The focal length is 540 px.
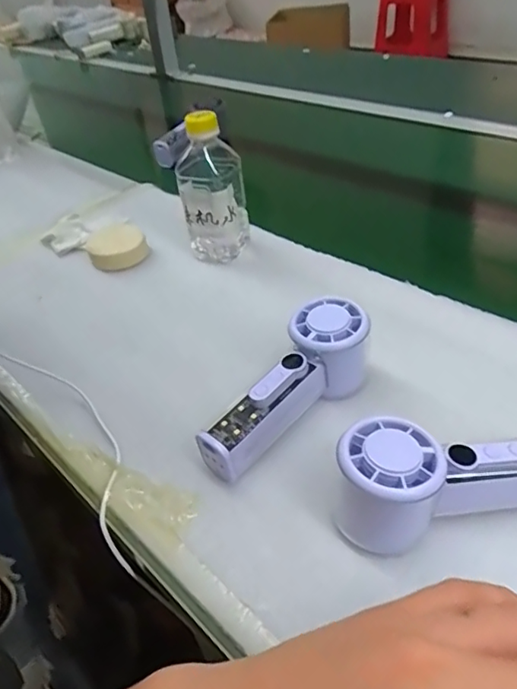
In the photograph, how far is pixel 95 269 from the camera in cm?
59.2

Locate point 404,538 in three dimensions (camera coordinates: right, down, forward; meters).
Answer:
(0.083, 0.111, 0.309)

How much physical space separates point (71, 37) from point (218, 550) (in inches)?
70.53

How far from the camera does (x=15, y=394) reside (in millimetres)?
447

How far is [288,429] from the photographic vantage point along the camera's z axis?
37.9cm

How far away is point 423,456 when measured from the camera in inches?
11.58

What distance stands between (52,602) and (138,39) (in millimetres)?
1476

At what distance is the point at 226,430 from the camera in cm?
34.9

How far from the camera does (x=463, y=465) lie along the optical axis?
11.72 inches

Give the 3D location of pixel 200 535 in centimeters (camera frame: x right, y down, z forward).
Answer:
(-3.6, 11.7, 33.3)

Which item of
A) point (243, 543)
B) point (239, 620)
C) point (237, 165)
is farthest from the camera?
point (237, 165)

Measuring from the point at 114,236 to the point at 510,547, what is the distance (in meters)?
0.50

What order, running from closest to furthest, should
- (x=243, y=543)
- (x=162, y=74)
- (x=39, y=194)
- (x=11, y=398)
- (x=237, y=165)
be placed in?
1. (x=243, y=543)
2. (x=11, y=398)
3. (x=237, y=165)
4. (x=39, y=194)
5. (x=162, y=74)

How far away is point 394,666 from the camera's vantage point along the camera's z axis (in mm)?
182

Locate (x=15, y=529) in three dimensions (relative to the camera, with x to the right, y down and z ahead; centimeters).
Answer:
(-30.0, 22.9, 66.8)

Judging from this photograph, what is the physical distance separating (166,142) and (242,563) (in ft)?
2.17

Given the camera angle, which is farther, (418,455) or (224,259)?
(224,259)

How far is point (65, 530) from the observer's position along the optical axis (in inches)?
32.40

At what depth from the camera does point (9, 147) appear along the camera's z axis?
889 mm

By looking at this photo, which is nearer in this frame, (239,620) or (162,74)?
(239,620)

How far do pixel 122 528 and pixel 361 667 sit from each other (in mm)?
201

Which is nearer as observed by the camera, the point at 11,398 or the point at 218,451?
the point at 218,451

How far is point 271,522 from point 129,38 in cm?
160.6
